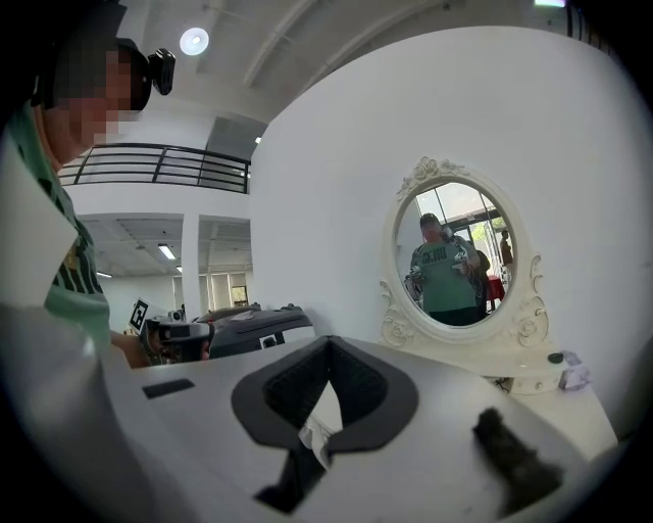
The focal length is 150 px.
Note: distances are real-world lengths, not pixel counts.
Going straight from the spot at (x=279, y=232) to the spot at (x=450, y=140) covers 144.0 centimetres.
Measured from the camera, the spot at (x=196, y=284) is 161.6 centimetres away.
Looking at the spot at (x=450, y=140) and the spot at (x=279, y=232), the camera sits closer to the spot at (x=450, y=140).
The spot at (x=322, y=257) and the spot at (x=196, y=284) are 182.3 centimetres apart.
The range offset of the spot at (x=243, y=150) beyond the spot at (x=378, y=170) is 239.8 centimetres.
The distance between the lens and the spot at (x=432, y=330) is 51.1 centimetres.
The spot at (x=322, y=257) sits 98.1 centimetres from the camera.
The spot at (x=243, y=150) and the spot at (x=378, y=170) are 410.6 centimetres apart.
